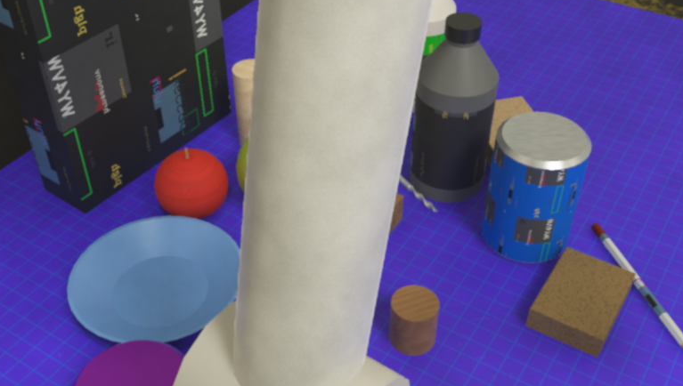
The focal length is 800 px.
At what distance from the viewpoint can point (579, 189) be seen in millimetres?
646

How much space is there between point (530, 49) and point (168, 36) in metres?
0.44

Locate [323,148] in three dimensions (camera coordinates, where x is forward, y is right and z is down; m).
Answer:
(0.310, -0.007, -0.017)

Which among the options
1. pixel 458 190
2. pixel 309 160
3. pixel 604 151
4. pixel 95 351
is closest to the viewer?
pixel 309 160

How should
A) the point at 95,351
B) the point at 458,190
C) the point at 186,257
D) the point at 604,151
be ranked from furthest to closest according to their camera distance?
the point at 604,151 > the point at 458,190 > the point at 186,257 > the point at 95,351

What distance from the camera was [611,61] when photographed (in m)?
0.93

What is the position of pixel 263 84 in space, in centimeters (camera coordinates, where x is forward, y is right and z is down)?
(31.3, -3.1, -4.2)

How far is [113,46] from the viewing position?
2.218 feet

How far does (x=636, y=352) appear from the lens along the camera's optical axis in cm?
61.4

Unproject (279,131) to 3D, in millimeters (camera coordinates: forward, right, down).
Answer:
(313, -24, -24)

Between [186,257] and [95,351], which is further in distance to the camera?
[186,257]

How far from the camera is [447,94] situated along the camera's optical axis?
668 mm

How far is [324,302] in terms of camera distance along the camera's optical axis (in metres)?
0.35

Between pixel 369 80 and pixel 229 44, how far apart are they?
0.69 m

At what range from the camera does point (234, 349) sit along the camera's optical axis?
0.40 meters

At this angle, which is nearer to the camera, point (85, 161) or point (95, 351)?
point (95, 351)

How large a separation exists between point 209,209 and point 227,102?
6.86 inches

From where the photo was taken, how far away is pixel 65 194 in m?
0.73

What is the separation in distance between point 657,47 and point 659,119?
0.15m

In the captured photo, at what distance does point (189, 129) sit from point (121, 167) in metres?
0.09

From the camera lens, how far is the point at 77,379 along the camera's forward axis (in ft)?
1.81

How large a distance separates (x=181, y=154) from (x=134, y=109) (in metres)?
0.07

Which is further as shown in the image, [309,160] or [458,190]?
[458,190]
